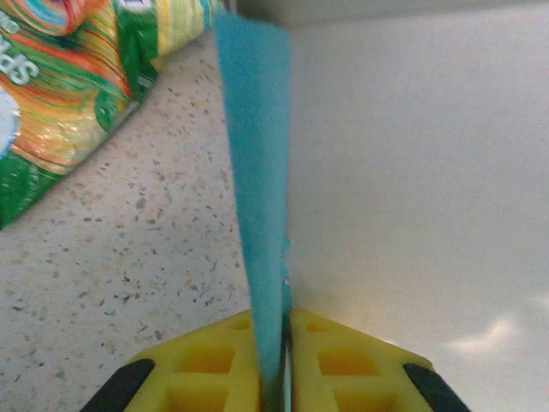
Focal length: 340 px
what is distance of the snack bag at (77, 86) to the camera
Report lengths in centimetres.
13.3 cm.
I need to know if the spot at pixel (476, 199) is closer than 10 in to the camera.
Yes.
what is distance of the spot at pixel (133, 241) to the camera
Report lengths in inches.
5.4 in.
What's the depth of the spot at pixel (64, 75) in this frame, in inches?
5.2 in.
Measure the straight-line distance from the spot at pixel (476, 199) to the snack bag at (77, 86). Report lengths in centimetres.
17.4 cm.
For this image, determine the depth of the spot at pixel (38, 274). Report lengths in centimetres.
12.9 cm.
